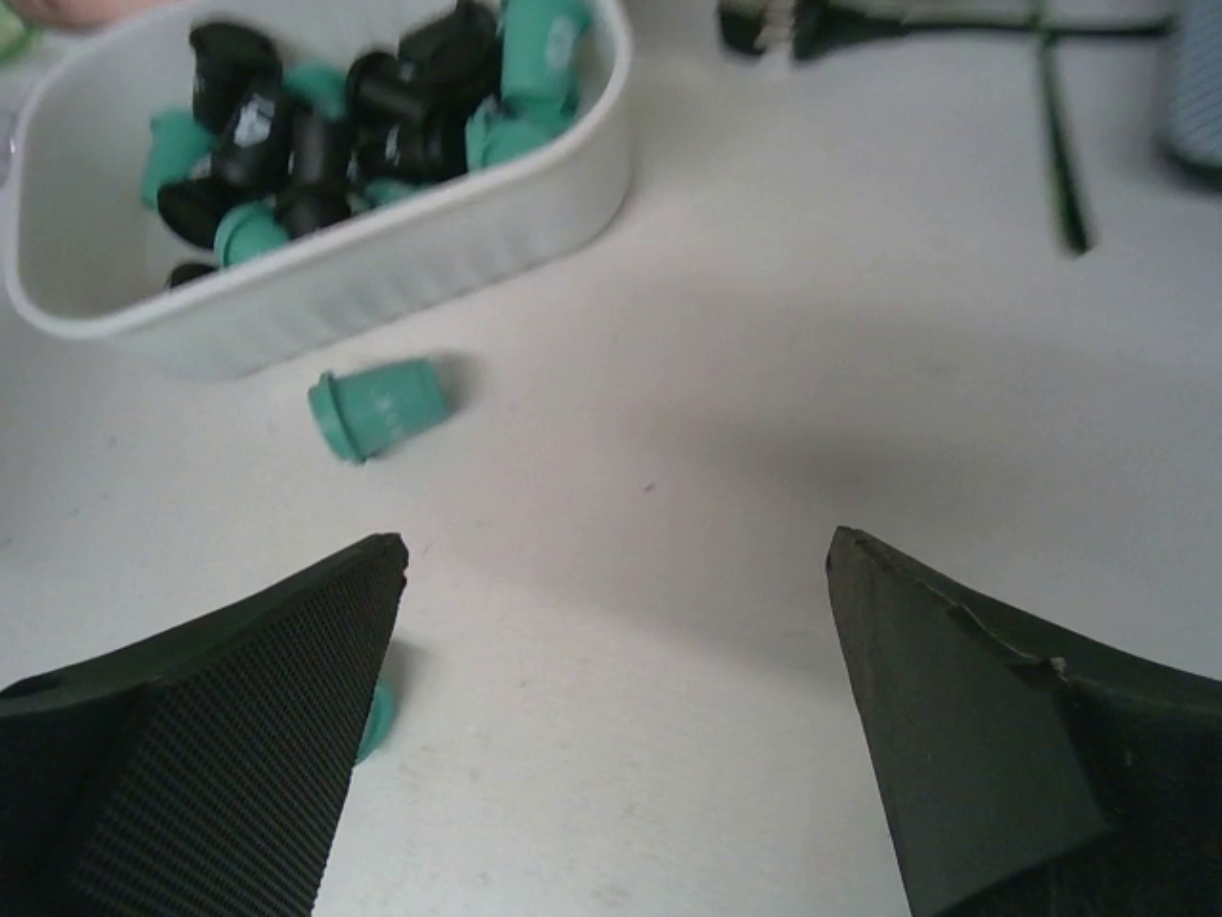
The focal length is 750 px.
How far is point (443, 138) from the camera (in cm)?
30.1
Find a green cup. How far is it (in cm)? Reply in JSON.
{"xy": [371, 409], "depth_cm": 26.6}
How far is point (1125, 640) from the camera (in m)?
0.218
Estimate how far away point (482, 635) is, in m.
0.256
